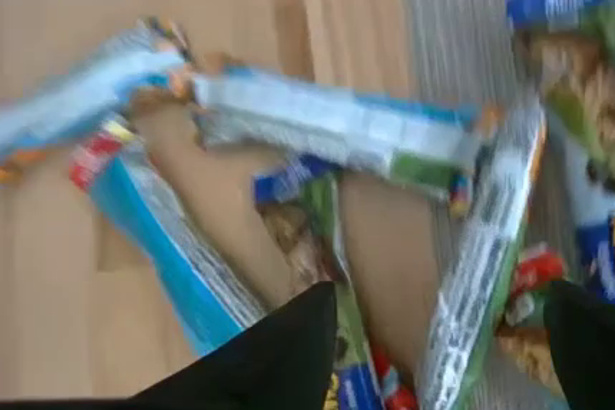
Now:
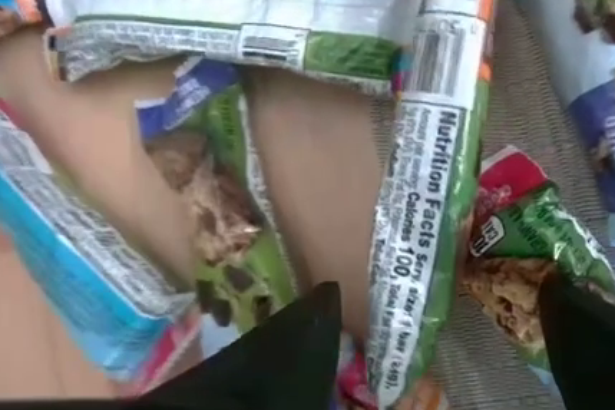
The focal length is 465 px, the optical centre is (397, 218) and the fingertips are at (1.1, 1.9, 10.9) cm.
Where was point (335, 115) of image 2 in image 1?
[402, 204]
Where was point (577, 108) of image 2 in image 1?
[579, 235]
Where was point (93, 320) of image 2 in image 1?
[212, 335]
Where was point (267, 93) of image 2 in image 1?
[352, 179]
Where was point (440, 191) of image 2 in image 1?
[486, 292]
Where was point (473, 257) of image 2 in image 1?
[509, 326]
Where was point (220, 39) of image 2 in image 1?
[329, 146]
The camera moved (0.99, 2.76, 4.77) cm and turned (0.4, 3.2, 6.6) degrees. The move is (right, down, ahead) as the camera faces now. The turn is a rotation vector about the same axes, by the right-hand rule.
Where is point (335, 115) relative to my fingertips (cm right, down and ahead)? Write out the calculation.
Match in image 1: (402, 204)
Lens distortion: small
Corrected for the turn = (402, 204) rotated by (-0.4, -3.2, -6.6) degrees = (375, 208)
Parallax in y = 208 - 115 = 93 px
Pixels from centre = 208 - 218 = -10 px
Depth = (focal length × move down - pixels from centre × move ahead) / parallax = (465 × 2.76 - (-10) × 4.77) / 93 = (1283.4 - (-47.7)) / 93 = 1331.1 / 93 = 14.3 cm
Right of the camera = (x - centre x) × depth / focal length = (335 - 397) × 14.3 / 465 = -1.9 cm
Down from the camera = (y - centre y) × depth / focal length = (115 - 218) × 14.3 / 465 = -3.2 cm
From the fingertips = (right, down, depth) - fingertips = (-1.9, -3.2, 14.3) - (1.1, 1.9, 10.9) = (-3.0, -5.1, 3.4) cm
Would the fingertips close on that exact spot? no
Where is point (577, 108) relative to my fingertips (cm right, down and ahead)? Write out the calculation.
Match in image 1: (579, 235)
Lens distortion: small
Corrected for the turn = (579, 235) rotated by (-0.4, -3.2, -6.6) degrees = (551, 219)
Parallax in y = 219 - 108 = 111 px
Pixels from centre = 219 - 218 = 1 px
Depth = (focal length × move down - pixels from centre × move ahead) / parallax = (465 × 2.76 - 1 × 4.77) / 111 = (1283.4 - 4.77) / 111 = 1278.63 / 111 = 11.5 cm
Right of the camera = (x - centre x) × depth / focal length = (577 - 397) × 11.5 / 465 = 4.5 cm
Down from the camera = (y - centre y) × depth / focal length = (108 - 218) × 11.5 / 465 = -2.7 cm
From the fingertips = (right, down, depth) - fingertips = (4.5, -2.7, 11.5) - (1.1, 1.9, 10.9) = (3.4, -4.6, 0.6) cm
Would the fingertips close on that exact spot? no
